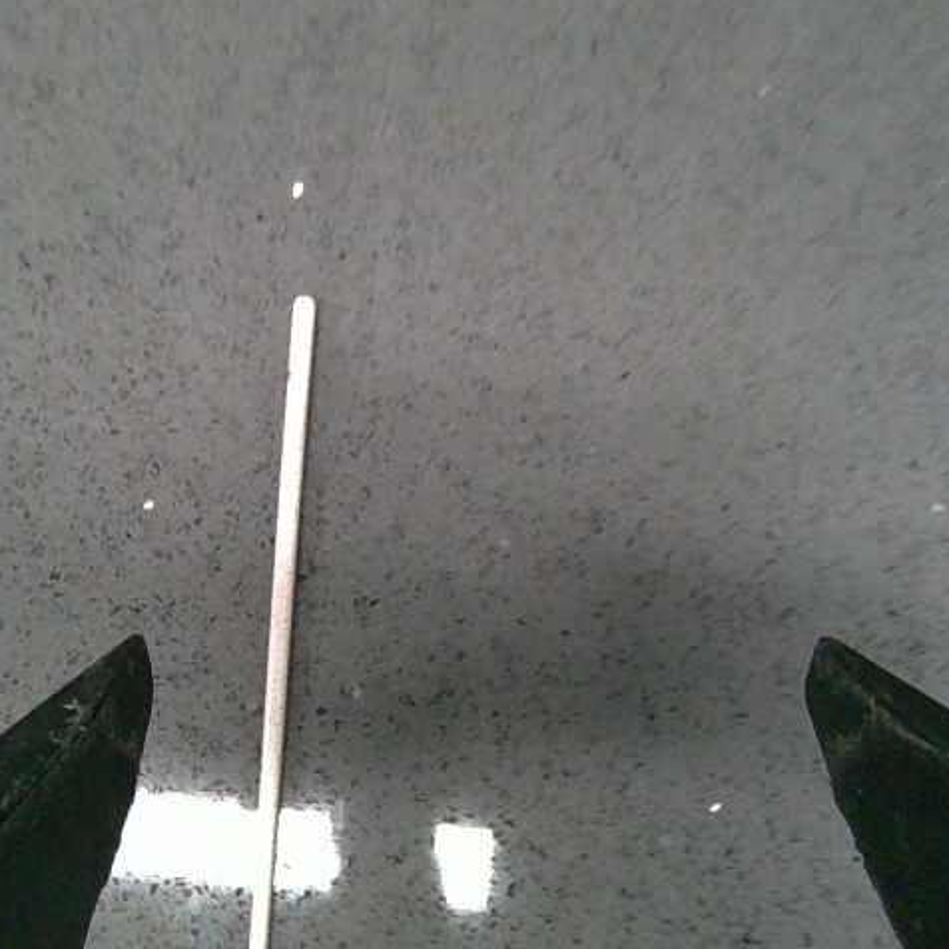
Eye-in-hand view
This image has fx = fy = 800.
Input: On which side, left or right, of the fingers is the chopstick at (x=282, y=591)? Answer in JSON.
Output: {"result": "left"}
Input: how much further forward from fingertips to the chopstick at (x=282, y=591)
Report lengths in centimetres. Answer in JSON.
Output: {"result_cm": 11.3}
